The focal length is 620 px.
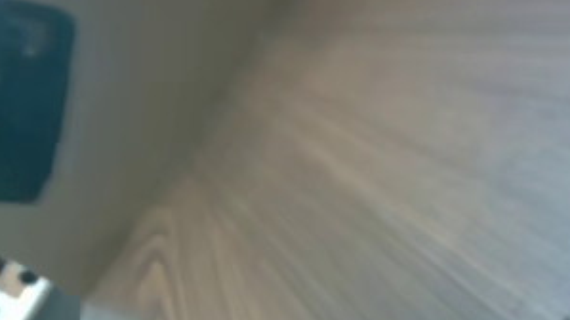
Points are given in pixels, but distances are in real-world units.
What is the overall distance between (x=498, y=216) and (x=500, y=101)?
0.276ft

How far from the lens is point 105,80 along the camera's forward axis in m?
0.88

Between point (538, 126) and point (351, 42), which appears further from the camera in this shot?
point (351, 42)

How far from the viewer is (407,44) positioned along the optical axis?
522 millimetres

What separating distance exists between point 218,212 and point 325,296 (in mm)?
280

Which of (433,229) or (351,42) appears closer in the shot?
(433,229)

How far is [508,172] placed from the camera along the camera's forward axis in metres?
0.34

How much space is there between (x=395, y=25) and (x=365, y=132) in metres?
0.12

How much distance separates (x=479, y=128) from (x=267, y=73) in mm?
450

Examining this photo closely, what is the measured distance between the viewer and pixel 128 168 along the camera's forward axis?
3.021 feet

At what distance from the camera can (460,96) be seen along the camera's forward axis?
41.7 centimetres

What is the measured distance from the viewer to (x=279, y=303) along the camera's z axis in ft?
1.52

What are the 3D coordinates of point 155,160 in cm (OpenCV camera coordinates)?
(-19.7, 0.2, 93.0)

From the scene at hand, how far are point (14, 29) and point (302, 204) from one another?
0.35 metres

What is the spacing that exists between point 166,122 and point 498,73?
23.94 inches

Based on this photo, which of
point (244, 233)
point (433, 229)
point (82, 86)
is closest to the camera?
point (433, 229)

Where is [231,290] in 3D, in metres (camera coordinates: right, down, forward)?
(-0.048, 0.116, 0.546)

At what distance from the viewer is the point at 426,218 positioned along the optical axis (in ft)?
1.24

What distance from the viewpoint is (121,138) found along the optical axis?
905mm

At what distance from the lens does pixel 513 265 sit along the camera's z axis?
0.993 ft

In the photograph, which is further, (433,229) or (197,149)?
(197,149)

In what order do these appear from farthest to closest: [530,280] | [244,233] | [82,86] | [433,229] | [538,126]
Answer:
[82,86], [244,233], [433,229], [538,126], [530,280]

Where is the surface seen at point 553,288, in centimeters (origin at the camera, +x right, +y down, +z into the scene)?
(11.9, 5.7, 27.8)
